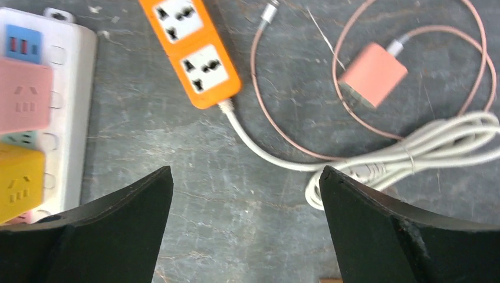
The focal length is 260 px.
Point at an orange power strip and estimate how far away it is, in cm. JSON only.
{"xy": [191, 44], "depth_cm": 22.4}
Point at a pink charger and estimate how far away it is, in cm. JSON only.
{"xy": [372, 73], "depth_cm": 22.5}
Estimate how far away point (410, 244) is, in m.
0.067
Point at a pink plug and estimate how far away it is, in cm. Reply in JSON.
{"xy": [23, 94], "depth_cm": 21.1}
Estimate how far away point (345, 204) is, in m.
0.111
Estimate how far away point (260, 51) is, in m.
0.251
